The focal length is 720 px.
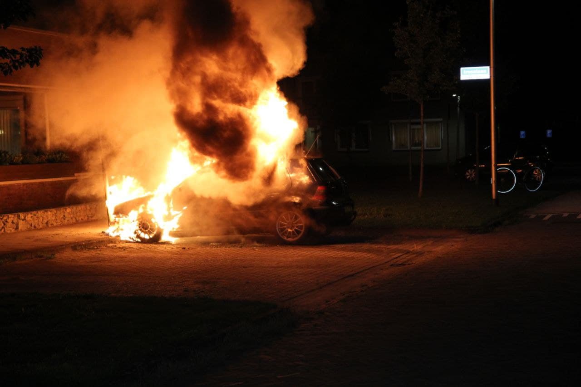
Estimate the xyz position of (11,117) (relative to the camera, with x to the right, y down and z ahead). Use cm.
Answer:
(-753, -204, 1953)

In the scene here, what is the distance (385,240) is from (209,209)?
350 centimetres

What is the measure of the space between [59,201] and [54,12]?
4.71m

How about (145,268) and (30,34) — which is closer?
(145,268)

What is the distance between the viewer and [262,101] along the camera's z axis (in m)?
14.1

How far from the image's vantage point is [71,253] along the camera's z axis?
13.2 metres

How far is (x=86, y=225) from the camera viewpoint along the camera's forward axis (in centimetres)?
1717

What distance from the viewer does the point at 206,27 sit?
13.7 meters

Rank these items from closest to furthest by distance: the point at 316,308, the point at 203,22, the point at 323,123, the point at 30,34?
the point at 316,308 < the point at 203,22 < the point at 30,34 < the point at 323,123

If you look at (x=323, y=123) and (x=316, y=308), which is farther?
(x=323, y=123)

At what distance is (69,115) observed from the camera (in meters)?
17.9

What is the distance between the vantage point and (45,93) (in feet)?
60.4

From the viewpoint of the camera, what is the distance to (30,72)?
17.9m

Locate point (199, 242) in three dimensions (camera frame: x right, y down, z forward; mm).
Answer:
(-1800, 965, 14258)

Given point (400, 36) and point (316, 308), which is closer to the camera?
point (316, 308)

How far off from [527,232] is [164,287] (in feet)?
27.6

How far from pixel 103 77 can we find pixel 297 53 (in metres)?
4.70

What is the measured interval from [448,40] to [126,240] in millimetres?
11952

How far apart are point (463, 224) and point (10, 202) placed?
10307 millimetres

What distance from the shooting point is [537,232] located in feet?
48.7

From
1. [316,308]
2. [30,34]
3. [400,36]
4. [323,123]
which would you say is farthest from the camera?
[323,123]

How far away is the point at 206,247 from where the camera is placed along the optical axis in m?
13.5

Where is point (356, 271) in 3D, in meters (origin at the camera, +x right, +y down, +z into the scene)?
(0.98, 1.16, 10.80)
